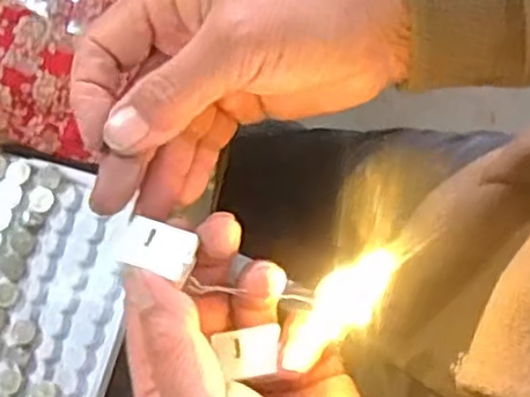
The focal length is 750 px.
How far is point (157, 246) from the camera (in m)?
0.27
